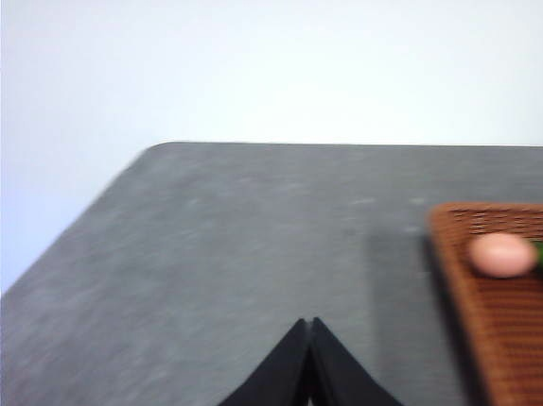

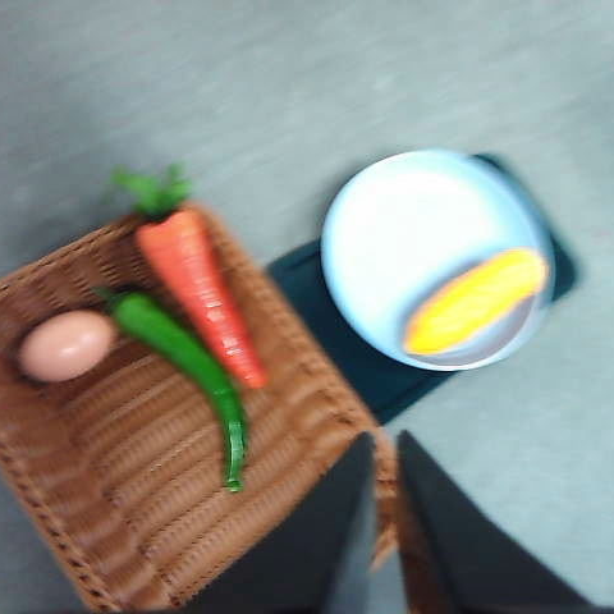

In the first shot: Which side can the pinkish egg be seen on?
Right

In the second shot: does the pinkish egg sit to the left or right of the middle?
Left

